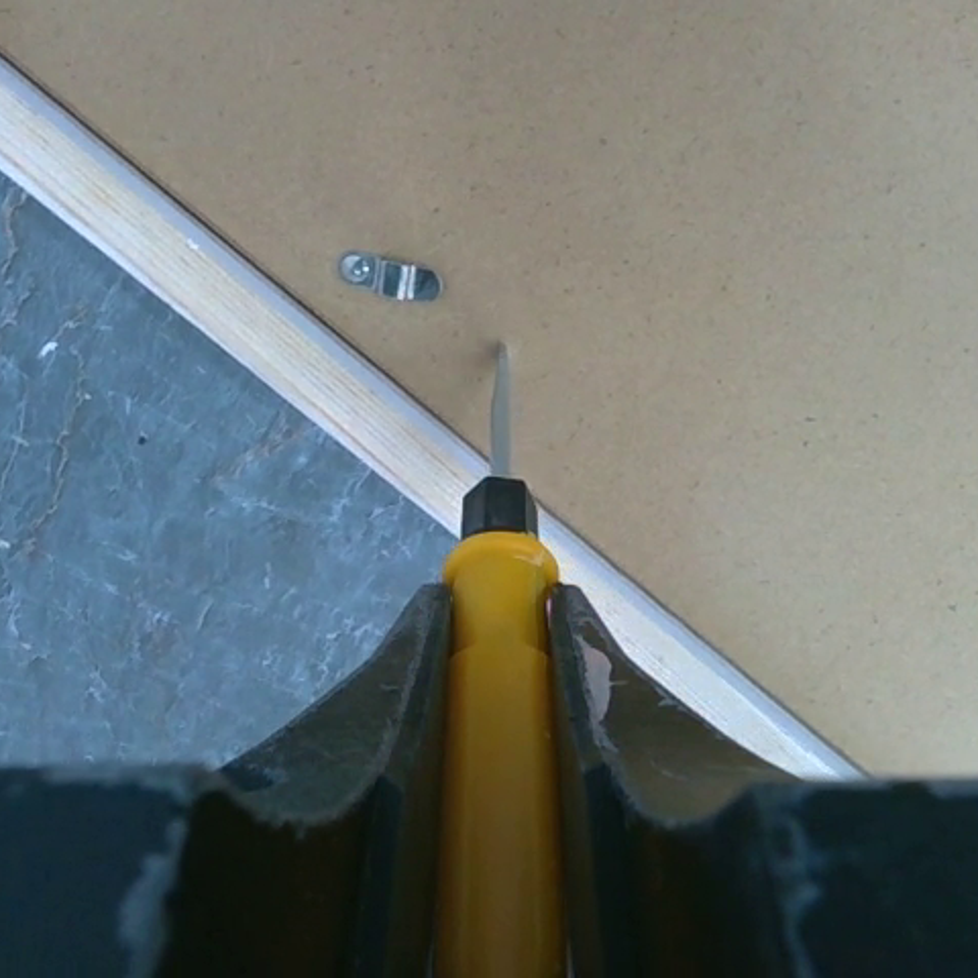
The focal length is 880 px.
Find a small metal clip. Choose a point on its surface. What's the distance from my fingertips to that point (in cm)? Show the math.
Where the fingertips would meet: at (502, 601), depth ~ 14.9 cm
Small metal clip: at (388, 276), depth ~ 19.2 cm
Ahead = object depth - fingertip depth = 19.2 - 14.9 = 4.3 cm
Right of the fingertips ~ -2.5 cm
Down from the fingertips ~ -6.5 cm
Straight-line distance = sqrt(ahead**2 + right**2 + down**2) = sqrt(4.3**2 + (-2.5)**2 + (-6.5)**2) = 8.2 cm
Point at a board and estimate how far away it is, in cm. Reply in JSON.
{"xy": [903, 265], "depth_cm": 18.3}
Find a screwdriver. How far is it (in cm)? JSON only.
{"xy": [502, 703], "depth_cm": 9.3}
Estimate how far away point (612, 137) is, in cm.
17.8
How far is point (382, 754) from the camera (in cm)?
7.9
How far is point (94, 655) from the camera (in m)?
0.250
